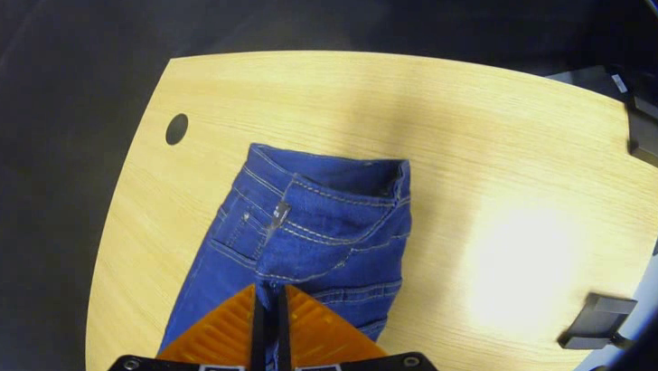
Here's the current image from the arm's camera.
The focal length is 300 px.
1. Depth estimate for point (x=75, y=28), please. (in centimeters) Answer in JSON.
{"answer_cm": 23.4}
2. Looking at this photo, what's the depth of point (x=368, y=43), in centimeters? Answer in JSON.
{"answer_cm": 64.1}
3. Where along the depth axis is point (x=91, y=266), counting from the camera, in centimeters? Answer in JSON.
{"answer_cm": 42.7}
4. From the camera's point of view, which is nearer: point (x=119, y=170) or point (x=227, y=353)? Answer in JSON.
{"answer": "point (x=227, y=353)"}
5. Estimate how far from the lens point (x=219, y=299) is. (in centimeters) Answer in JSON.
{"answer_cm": 27.3}
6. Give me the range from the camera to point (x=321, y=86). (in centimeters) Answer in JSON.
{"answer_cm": 28.7}
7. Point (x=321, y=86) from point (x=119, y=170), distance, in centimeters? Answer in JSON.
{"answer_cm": 41.9}
